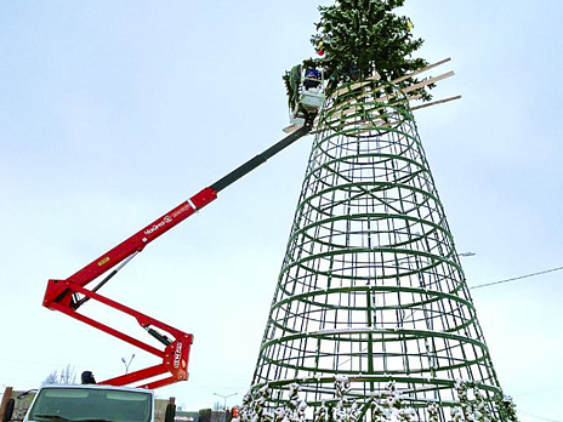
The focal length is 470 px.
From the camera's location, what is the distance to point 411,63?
7982 millimetres

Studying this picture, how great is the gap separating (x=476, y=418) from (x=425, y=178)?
341cm

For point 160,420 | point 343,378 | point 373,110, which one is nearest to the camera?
point 343,378

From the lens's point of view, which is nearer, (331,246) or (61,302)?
(331,246)

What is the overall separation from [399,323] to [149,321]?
35.8 ft

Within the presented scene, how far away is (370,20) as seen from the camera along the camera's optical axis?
316 inches

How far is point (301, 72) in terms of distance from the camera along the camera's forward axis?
358 inches

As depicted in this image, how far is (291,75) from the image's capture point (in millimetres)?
9485

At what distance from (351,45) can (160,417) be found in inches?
1562

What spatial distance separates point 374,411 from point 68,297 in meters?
13.3

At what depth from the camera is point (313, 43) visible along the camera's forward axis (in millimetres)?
8791

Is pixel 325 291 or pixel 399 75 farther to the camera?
pixel 399 75

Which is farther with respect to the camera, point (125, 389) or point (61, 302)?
point (61, 302)

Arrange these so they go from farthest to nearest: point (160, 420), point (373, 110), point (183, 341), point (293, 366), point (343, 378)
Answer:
1. point (160, 420)
2. point (183, 341)
3. point (373, 110)
4. point (293, 366)
5. point (343, 378)

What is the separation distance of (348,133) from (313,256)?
2305 millimetres

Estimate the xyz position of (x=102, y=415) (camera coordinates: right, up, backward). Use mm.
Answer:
(-2861, -3316, -7827)

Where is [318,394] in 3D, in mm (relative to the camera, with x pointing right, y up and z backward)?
(472, -2253, -5666)

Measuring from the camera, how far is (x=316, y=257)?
5670 mm

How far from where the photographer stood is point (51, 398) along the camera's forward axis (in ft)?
26.3

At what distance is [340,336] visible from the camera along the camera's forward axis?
639 centimetres

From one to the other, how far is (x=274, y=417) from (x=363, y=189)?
3.16 metres

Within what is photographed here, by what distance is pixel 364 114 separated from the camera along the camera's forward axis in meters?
7.47

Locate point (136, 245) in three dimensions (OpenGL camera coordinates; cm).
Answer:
(-464, -113, -1578)
